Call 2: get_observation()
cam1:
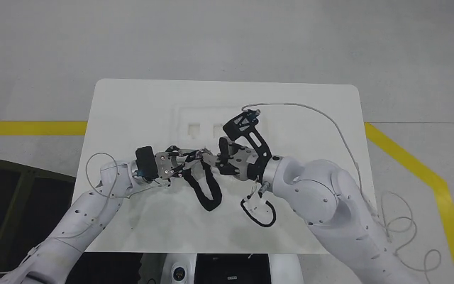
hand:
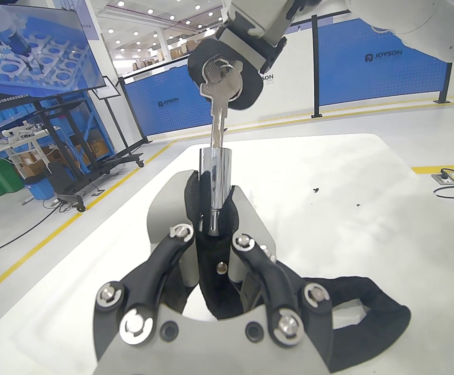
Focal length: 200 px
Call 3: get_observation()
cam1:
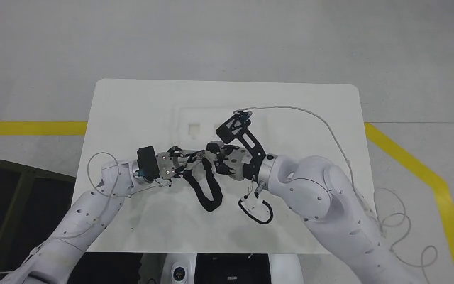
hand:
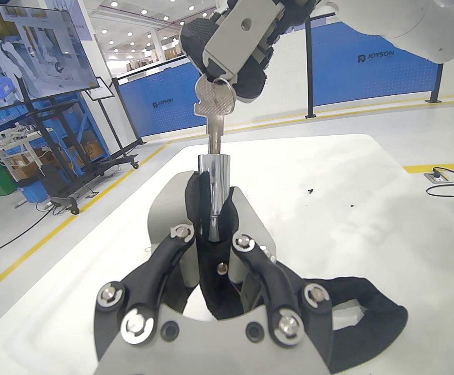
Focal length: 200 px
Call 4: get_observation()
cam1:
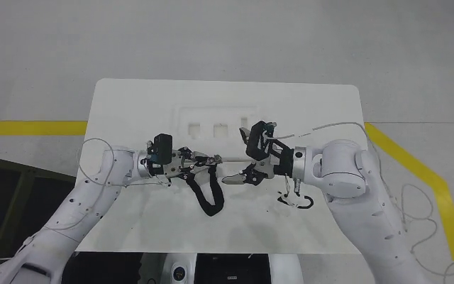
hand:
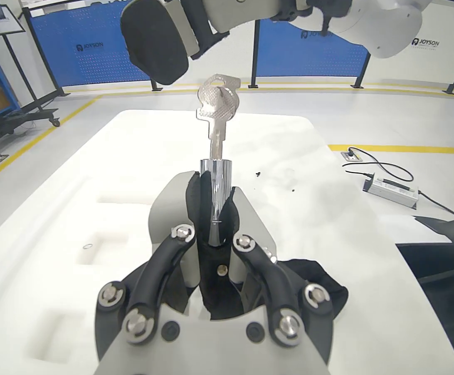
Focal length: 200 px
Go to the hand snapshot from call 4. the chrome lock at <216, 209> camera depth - 4.3 inches.
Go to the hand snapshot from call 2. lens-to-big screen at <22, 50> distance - 57.4 inches.
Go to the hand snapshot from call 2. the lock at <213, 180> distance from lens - 4.2 inches.
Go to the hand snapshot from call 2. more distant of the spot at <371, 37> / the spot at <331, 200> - The spot at <371, 37>.
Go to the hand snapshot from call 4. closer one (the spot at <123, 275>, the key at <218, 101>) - The key at <218, 101>.
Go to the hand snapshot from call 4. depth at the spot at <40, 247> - 8.9 inches.
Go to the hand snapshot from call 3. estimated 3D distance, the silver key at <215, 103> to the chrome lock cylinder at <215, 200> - 2.2 inches.
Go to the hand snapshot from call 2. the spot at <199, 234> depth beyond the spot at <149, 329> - 2.2 inches.
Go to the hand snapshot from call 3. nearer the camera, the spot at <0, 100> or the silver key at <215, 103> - The silver key at <215, 103>.
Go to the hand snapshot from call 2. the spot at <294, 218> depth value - 13.0 inches.
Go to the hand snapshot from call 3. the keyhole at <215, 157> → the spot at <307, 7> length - 4.4 inches.
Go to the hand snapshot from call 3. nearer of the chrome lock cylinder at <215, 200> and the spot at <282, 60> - The chrome lock cylinder at <215, 200>.
